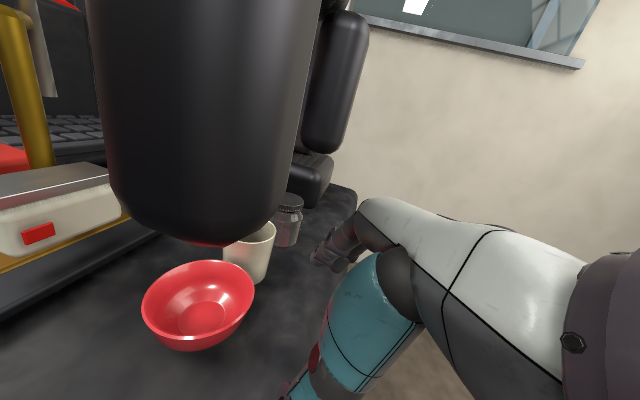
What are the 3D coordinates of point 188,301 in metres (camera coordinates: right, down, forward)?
(-0.149, 0.115, 0.254)

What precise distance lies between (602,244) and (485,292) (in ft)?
8.53

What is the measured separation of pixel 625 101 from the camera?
1363 millimetres

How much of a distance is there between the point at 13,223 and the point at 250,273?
8.14 inches

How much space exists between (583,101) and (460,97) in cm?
70.6

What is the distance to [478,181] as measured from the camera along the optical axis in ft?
5.51

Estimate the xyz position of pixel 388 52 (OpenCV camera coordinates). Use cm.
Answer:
(46.3, -99.8, 152.2)

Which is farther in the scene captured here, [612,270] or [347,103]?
[347,103]

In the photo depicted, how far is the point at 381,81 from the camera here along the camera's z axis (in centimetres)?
158.8

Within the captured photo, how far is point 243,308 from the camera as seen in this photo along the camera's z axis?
24.5 cm

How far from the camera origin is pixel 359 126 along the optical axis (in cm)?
171.9

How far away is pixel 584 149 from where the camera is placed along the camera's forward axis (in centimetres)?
148.4

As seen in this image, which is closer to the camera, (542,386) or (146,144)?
(542,386)

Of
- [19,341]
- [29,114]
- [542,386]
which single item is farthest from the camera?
[29,114]

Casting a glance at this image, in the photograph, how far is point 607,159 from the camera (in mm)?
1477

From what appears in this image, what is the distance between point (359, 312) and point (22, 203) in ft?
0.93

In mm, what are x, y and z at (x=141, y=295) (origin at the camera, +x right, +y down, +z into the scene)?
(-205, 110, 258)

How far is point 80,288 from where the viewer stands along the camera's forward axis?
0.25m

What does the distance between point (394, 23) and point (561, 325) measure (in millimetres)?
1845

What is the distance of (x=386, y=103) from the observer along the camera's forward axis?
1.63m

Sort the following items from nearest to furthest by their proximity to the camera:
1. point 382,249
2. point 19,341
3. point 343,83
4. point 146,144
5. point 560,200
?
1. point 146,144
2. point 382,249
3. point 19,341
4. point 343,83
5. point 560,200

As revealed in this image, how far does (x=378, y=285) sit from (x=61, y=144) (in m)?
0.66
